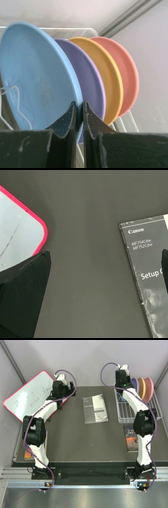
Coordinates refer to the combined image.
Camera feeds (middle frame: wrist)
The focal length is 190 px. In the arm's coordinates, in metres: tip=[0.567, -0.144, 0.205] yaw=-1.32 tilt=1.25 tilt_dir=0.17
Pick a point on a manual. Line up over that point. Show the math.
Manual: pixel (153, 259)
Where the gripper would land: (80, 280)
Gap right in the picture ≈ 0.123 m
Gap up in the picture ≈ 0.039 m
Picture right, in the arm's axes = (cos(yaw), sin(yaw)) = (cos(-1.32), sin(-1.32)) = (0.248, -0.969)
Picture up, in the arm's axes = (-sin(yaw), cos(yaw)) = (0.969, 0.248)
Move = gap right × picture right + gap up × picture up = 0.123 × (0.248, -0.969) + 0.039 × (0.969, 0.248) = (0.068, -0.110) m
New position = tip + move = (0.567, -0.144) + (0.068, -0.110) = (0.635, -0.254) m
Length of the move = √(0.068² + (-0.110)²) = 0.129 m
Already lined up (within 0.02 m)? 0.129 ≥ 0.02, so no
